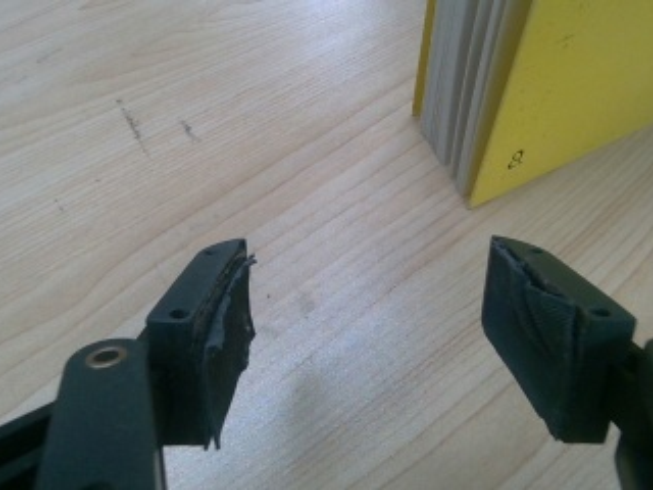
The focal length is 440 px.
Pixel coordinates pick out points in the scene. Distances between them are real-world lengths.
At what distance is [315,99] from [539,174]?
0.338 feet

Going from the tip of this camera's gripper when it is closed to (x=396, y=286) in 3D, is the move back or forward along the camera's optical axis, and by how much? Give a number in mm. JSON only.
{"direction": "forward", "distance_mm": 50}

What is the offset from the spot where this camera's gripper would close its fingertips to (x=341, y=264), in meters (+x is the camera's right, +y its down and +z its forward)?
(-0.003, 0.000, 0.055)

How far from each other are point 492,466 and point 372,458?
1.46 inches

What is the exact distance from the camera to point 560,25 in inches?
4.64

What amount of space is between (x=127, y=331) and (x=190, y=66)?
0.134 meters

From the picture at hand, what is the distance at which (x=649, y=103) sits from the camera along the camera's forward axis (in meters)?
0.173

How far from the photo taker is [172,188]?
0.615 feet

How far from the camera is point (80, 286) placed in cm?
17.0

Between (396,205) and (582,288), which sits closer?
(582,288)

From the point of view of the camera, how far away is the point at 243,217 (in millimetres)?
179

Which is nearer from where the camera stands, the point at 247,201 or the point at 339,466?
the point at 339,466

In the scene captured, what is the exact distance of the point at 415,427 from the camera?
0.143m

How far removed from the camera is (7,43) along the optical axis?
235 millimetres

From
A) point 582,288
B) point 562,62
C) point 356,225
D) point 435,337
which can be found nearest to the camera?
point 582,288

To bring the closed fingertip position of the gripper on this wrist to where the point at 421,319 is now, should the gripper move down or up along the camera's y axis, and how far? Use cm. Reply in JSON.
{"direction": "down", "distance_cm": 1.9}

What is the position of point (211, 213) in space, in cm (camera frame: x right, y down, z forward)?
(-4.7, -1.3, 18.1)

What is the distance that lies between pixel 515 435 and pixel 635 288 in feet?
0.229

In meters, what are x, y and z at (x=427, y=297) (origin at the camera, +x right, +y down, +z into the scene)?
(0.037, 0.019, 0.161)

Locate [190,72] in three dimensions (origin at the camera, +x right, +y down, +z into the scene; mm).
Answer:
(-67, -85, 217)

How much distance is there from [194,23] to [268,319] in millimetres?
169

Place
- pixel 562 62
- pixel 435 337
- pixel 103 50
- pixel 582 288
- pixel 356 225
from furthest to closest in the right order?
1. pixel 103 50
2. pixel 356 225
3. pixel 435 337
4. pixel 562 62
5. pixel 582 288

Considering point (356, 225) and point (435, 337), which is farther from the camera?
point (356, 225)

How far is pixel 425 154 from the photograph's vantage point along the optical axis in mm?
188

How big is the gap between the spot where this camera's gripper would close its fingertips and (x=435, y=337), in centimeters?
5.6

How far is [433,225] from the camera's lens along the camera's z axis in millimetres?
173

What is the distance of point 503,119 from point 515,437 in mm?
101
